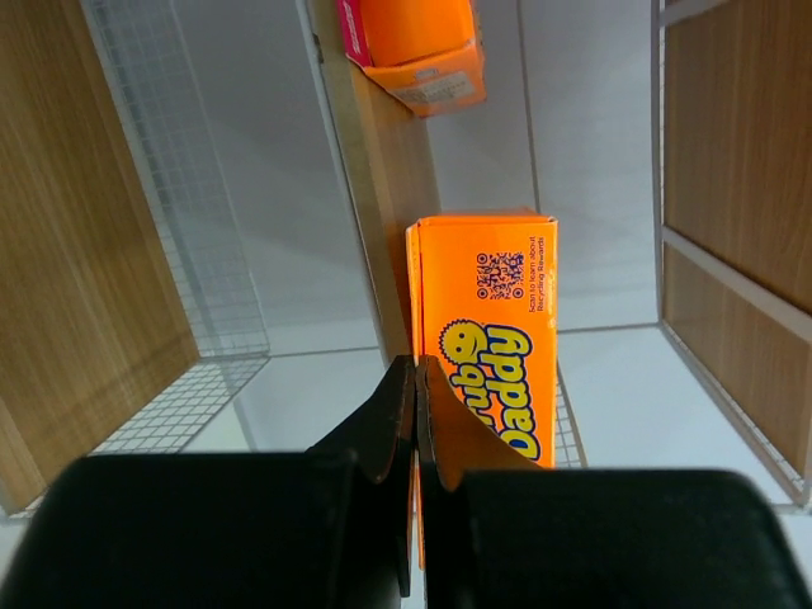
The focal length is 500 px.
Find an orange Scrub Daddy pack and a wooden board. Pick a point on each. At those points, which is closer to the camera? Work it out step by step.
Orange Scrub Daddy pack: pixel (484, 272), depth ≈ 14.1 cm
Wooden board: pixel (740, 57), depth ≈ 22.4 cm
Compare the depths: 14.1 < 22.4
Closer to the camera: orange Scrub Daddy pack
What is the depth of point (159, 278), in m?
0.412
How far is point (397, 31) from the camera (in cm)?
17.5
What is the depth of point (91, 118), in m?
0.355
